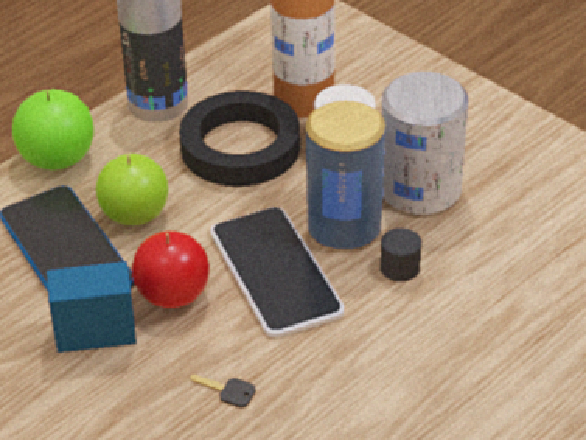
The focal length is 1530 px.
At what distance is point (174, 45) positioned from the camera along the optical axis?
143.5cm

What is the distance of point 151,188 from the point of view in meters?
1.340

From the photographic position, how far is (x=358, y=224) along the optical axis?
1324 mm

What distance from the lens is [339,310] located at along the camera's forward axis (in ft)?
4.213

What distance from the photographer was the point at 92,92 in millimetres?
2557

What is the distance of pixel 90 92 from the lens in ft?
8.389

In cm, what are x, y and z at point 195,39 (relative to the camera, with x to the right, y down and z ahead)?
(-17.0, -31.4, 266.1)

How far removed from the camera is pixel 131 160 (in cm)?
134.9

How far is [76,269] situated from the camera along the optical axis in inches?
49.06

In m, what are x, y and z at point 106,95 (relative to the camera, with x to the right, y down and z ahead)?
(-0.312, -0.209, 2.550)

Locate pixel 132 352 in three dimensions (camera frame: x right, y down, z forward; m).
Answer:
(-0.133, 0.110, 1.263)

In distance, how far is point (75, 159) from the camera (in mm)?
1410
